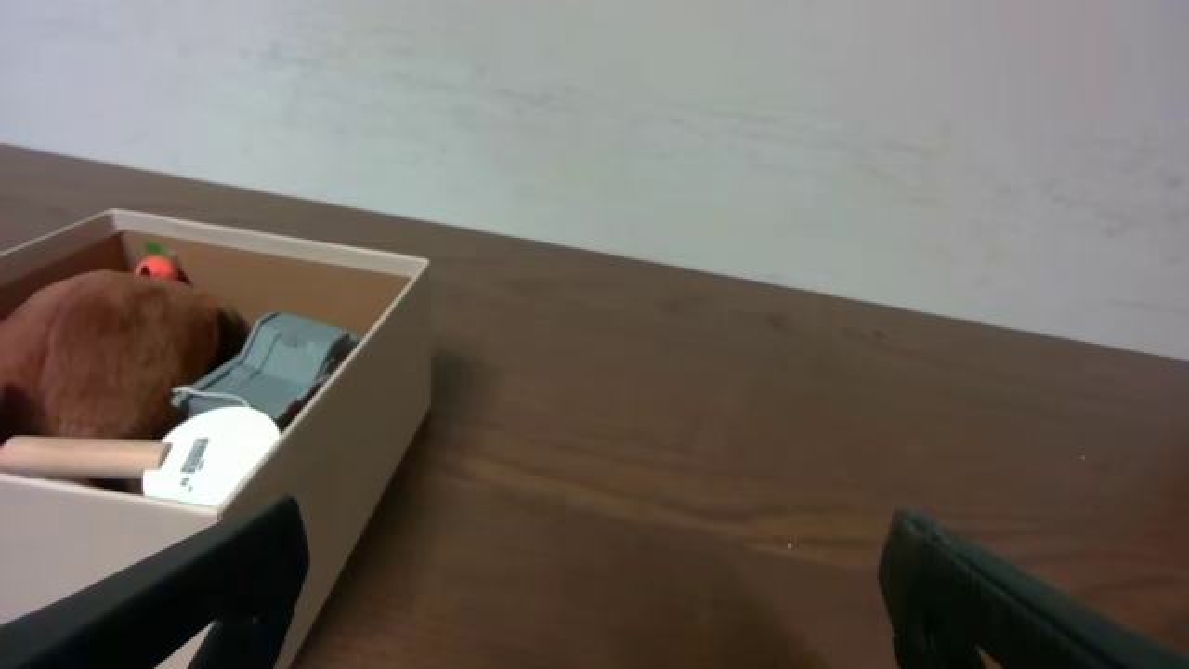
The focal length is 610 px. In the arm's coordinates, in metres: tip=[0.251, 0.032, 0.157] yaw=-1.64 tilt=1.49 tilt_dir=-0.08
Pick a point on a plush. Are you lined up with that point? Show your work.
Plush: at (117, 335)
Going straight down, the gripper lands: below the picture
Offset right in the picture ≈ -0.206 m
Offset up in the picture ≈ 0.165 m
Picture right, in the arm's axes = (cos(yaw), sin(yaw)) = (cos(-1.64), sin(-1.64)) = (-0.069, -0.998)
Picture up, in the arm's axes = (-sin(yaw), cos(yaw)) = (0.998, -0.069)
Move = offset right × picture right + offset up × picture up = -0.206 × (-0.069, -0.998) + 0.165 × (0.998, -0.069) = (0.179, 0.194) m
New position = tip + move = (0.251, 0.032) + (0.179, 0.194) = (0.430, 0.226) m
Distance to move = √(0.179² + 0.194²) = 0.264 m
Lined up (within 0.02 m)? 0.264 ≥ 0.02, so no
